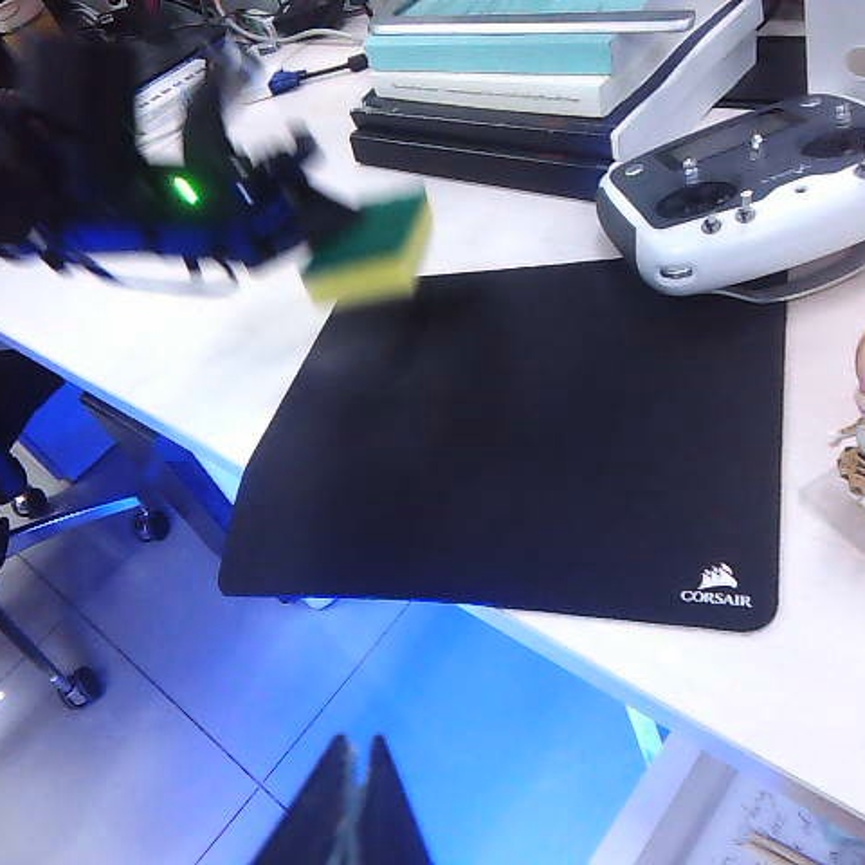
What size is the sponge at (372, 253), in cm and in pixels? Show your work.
Physical size ≈ 8.3 cm
Opposite edges: (305, 271), (425, 240)
Size in pixels = √((425 - 305)² + (271 - 240)²) = 124 px
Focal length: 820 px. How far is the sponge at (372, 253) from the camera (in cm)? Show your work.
Distance = focal length × physical size / size in pixels = 820 × 8.3 / 124 = 54.9 cm
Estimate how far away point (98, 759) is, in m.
1.34
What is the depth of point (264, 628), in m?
1.42
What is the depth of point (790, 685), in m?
0.33
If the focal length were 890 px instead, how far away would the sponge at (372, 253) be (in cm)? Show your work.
Distance = focal length × physical size / size in pixels = 890 × 8.3 / 124 = 59.6 cm
